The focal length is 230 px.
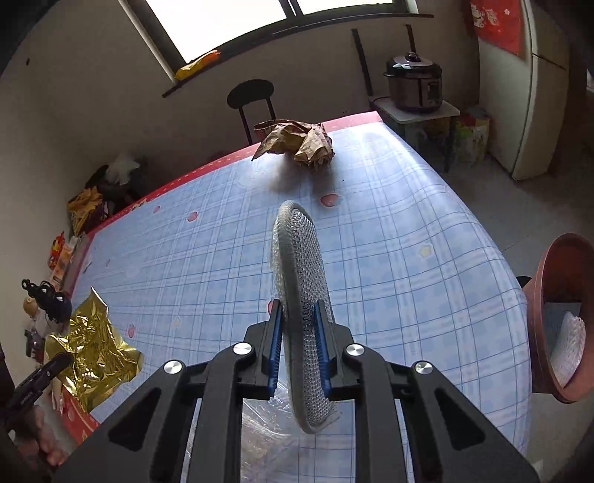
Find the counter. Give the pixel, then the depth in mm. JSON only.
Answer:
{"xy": [408, 242], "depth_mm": 233}

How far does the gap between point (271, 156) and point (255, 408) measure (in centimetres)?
42.2

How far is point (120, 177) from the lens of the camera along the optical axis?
3.112ft

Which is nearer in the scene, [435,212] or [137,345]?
[435,212]

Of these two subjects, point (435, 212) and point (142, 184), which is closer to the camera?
point (435, 212)

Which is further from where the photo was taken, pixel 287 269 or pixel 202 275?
pixel 202 275

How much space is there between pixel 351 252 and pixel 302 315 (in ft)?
0.534

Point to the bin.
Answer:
(557,316)

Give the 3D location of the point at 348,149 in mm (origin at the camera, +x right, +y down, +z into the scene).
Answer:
(90, -166, 359)

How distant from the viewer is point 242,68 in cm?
88.4

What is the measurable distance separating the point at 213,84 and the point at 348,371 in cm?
131.4

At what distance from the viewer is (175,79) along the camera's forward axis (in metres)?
0.862

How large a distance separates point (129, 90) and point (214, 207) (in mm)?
1184

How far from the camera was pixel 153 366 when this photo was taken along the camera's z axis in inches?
10.41

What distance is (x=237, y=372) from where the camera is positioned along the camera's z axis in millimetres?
68

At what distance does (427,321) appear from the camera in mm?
181

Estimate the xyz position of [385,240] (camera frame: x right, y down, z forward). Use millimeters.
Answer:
(103, -8, 250)

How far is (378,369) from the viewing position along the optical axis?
0.066 m

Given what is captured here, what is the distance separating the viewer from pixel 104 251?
54.6cm
